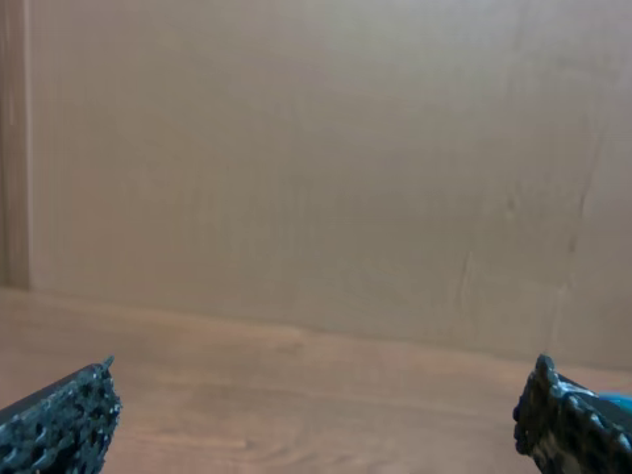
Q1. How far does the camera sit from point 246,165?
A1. 599 mm or so.

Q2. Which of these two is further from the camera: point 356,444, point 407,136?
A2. Probably point 407,136.

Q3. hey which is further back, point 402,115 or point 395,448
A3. The more distant is point 402,115.

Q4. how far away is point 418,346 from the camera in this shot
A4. Maybe 627 mm.

